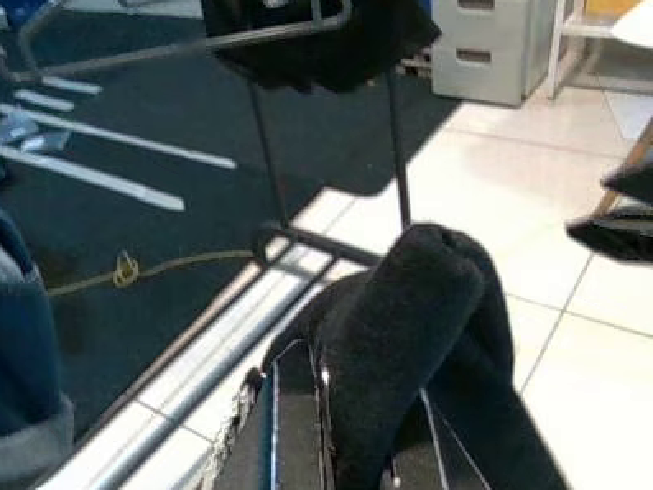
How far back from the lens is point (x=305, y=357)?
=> 92 mm
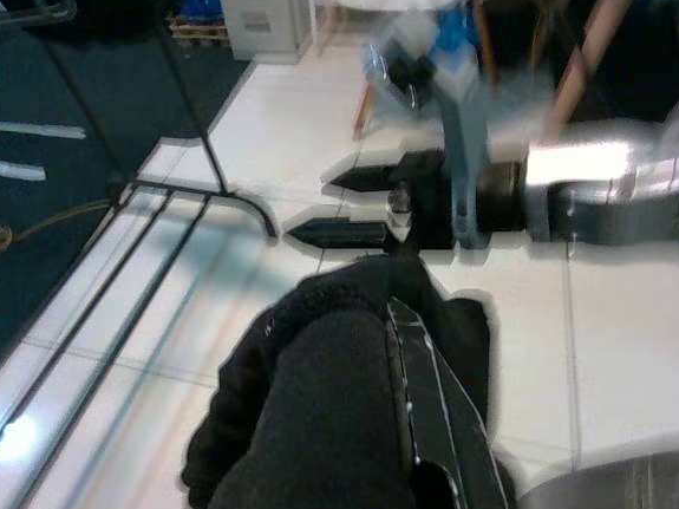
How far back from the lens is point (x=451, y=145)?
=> 259 mm
